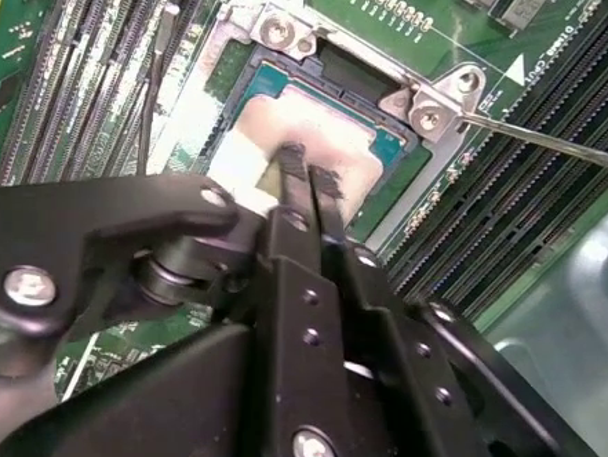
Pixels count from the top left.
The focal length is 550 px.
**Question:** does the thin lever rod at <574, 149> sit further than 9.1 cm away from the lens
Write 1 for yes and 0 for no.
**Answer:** 1

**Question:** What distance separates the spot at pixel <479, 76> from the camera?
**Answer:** 14.9 cm from the camera.

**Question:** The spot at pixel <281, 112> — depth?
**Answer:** 14.6 cm from the camera.

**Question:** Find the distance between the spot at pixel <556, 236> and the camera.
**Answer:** Depth: 17.5 cm.

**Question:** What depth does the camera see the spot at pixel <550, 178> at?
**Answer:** Roughly 16.5 cm.

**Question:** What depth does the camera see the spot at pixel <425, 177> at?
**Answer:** I'd estimate 16.3 cm.

